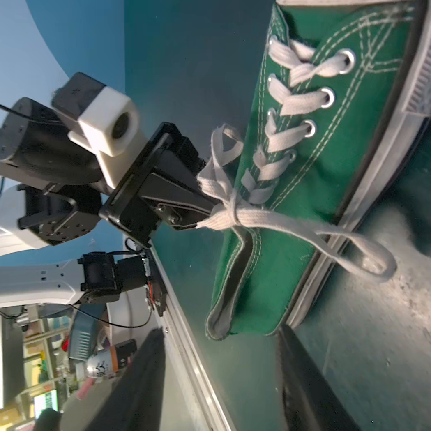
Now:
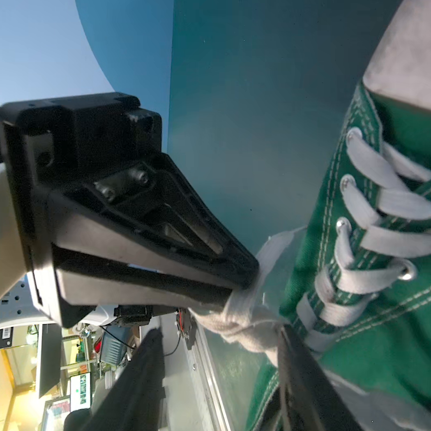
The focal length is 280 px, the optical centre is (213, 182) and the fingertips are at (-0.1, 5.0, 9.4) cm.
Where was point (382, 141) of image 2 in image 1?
[289, 37]
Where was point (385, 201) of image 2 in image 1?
[292, 78]
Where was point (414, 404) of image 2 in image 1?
[323, 222]
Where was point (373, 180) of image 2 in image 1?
[285, 66]
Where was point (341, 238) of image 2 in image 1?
[269, 119]
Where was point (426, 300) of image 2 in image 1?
[323, 146]
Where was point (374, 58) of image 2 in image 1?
out of view
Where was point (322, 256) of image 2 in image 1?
[259, 138]
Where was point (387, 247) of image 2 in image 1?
[295, 108]
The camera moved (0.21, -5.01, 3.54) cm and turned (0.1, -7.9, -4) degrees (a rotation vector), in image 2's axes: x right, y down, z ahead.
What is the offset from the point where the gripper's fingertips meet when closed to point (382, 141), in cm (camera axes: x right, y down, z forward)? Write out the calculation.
Match in image 1: (289, 37)
Lens distortion: small, but non-square pixels can throw off triangulation
Depth ≈ 9.8 cm
Right of the camera = (x - centre x) · depth / focal length = (382 - 213) · 9.8 / 280 = 5.9 cm
Down from the camera = (y - centre y) · depth / focal length = (141 - 182) · 9.8 / 280 = -1.4 cm
Offset = (right, down, depth) - fingertips = (5.9, -1.4, 9.8) - (-0.1, 5.0, 9.4) = (6.0, -6.4, 0.4) cm
Between the fingers? no
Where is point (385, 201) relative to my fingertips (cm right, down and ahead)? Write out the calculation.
Match in image 1: (292, 78)
Lens distortion: small, but non-square pixels can throw off triangulation
Depth ≈ 9.4 cm
Right of the camera = (x - centre x) · depth / focal length = (385 - 213) · 9.4 / 280 = 5.8 cm
Down from the camera = (y - centre y) · depth / focal length = (201 - 182) · 9.4 / 280 = 0.6 cm
Offset = (right, down, depth) - fingertips = (5.8, 0.6, 9.4) - (-0.1, 5.0, 9.4) = (5.9, -4.4, 0.0) cm
Between the fingers? no
